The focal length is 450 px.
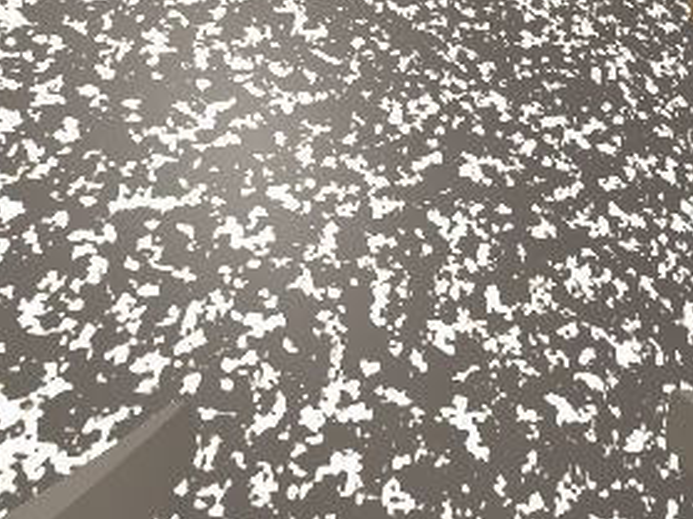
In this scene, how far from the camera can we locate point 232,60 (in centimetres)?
14.7

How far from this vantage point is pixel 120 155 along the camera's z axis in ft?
0.43

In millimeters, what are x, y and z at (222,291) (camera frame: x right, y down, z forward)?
(-28, 9, 116)

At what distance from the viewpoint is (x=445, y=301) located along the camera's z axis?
117 millimetres

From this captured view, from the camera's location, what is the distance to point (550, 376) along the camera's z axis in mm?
109

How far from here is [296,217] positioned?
0.13 meters

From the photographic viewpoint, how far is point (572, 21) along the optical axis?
169 millimetres

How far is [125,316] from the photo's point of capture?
11.3 cm

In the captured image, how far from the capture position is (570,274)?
12.2cm

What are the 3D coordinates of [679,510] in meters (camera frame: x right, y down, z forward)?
(0.084, 0.063, 0.096)

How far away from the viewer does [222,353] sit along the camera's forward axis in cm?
11.0
